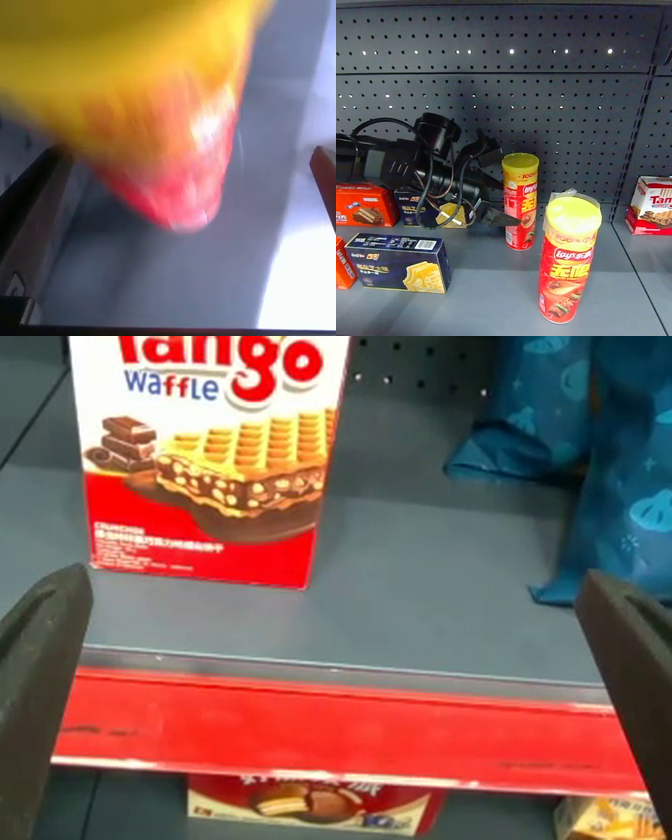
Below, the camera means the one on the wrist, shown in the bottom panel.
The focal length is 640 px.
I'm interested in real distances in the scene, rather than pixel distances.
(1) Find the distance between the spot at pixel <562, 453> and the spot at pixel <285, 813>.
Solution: 18.7 inches
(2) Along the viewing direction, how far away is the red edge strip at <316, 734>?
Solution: 11.0 inches
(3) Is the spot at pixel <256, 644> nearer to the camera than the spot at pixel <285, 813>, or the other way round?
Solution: The spot at pixel <256, 644>
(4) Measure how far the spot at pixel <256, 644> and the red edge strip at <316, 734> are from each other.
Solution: 1.9 inches
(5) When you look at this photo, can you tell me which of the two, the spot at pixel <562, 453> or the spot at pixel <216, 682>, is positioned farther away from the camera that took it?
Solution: The spot at pixel <562, 453>
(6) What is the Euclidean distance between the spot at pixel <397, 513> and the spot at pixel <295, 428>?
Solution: 5.2 inches
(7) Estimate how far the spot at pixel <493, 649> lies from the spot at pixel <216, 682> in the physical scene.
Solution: 5.1 inches
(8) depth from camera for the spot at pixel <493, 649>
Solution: 11.9 inches
